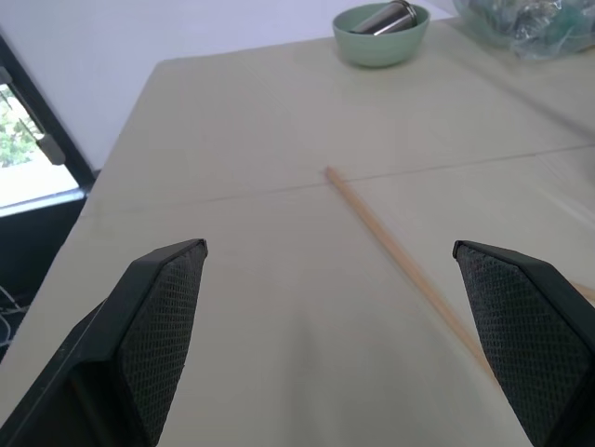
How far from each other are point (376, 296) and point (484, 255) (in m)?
0.162

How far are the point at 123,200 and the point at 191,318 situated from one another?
0.319 m

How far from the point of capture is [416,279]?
0.823ft

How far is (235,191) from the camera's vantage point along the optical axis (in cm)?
35.3

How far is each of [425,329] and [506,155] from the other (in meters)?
0.213

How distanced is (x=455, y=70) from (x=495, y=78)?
0.052 metres

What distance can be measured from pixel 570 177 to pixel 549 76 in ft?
0.620

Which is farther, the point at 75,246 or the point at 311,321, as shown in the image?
the point at 75,246

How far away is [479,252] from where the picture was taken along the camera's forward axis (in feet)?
0.301

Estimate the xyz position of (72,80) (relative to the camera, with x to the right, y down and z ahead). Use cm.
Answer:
(-50.9, -32.8, 82.6)

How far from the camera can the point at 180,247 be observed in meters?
0.093

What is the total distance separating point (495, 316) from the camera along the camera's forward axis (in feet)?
0.270

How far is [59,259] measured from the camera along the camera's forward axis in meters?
0.318

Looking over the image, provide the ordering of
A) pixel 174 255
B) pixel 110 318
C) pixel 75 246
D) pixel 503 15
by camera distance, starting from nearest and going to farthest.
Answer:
1. pixel 110 318
2. pixel 174 255
3. pixel 75 246
4. pixel 503 15

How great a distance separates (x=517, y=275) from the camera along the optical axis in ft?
0.245

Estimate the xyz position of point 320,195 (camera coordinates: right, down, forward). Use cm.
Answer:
(2.1, -2.7, 33.2)

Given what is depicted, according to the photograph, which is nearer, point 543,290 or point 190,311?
point 543,290

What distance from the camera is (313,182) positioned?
1.138ft

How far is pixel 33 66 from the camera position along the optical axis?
0.802 meters

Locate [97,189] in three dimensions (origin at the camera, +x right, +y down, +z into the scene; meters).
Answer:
(-0.212, -0.038, 0.387)

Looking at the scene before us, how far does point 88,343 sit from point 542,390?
8.0 centimetres

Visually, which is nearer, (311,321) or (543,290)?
(543,290)

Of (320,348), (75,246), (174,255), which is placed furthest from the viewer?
(75,246)
